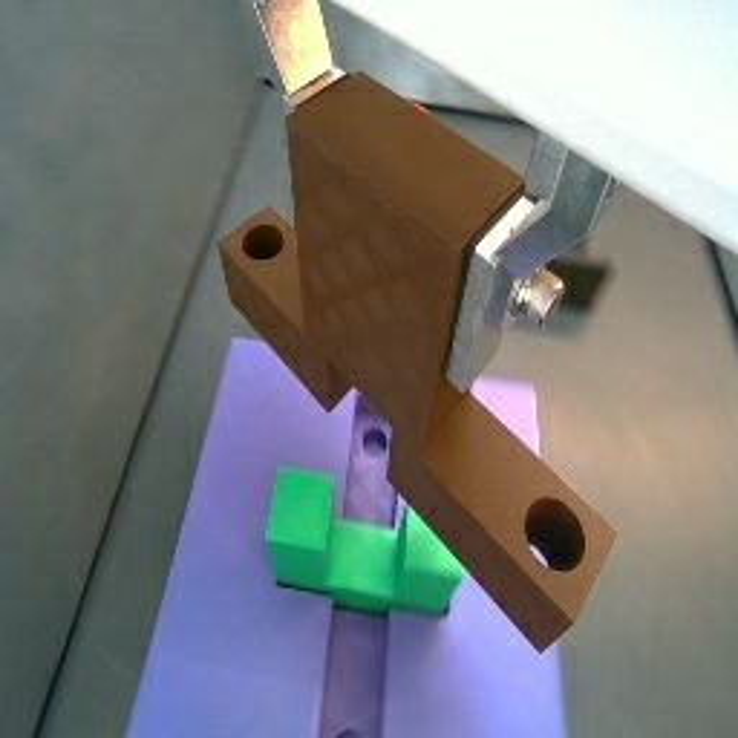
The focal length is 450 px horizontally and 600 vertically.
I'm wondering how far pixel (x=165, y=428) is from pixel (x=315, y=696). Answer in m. Best guess: 0.208m.
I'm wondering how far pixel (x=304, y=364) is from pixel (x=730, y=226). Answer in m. Best guess: 0.164m.
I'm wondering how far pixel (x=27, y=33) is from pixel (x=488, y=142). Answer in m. Best guess: 0.469m.
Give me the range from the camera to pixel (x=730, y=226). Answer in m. The camera is 0.062m from pixel (x=730, y=226).
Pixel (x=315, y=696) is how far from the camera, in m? I'd say 0.242m.
